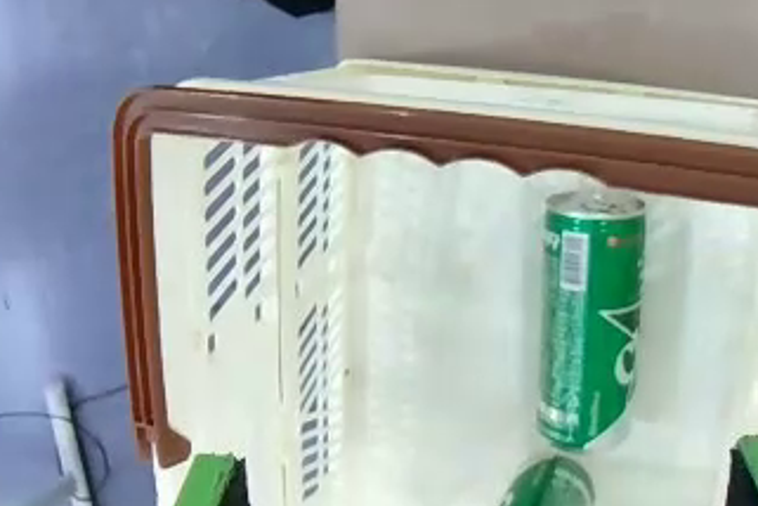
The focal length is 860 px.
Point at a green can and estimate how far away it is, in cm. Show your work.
Pixel: (596, 228)
Endpoints: (544, 319), (638, 321)
Span in pixels = √((638 − 544)² + (321 − 319)²) = 94 px
Actual span ≈ 4.8 cm
Distance from the camera = focal length × actual span ÷ span in pixels = 860 × 4.8 ÷ 94 = 43.9 cm
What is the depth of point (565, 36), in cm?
43.9
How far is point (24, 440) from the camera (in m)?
1.848
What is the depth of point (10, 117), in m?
1.623
